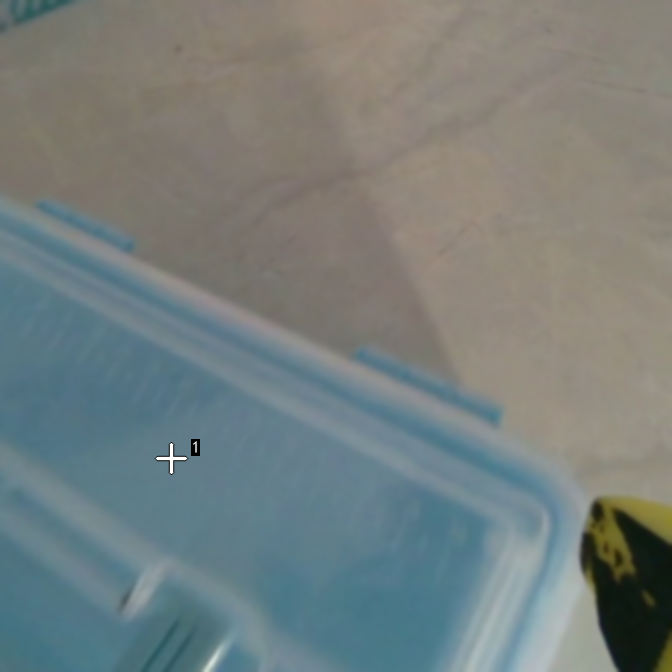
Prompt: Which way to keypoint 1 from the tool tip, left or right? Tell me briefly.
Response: I'd say left.

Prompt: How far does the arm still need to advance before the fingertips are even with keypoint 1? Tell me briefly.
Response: Close to 148 mm.

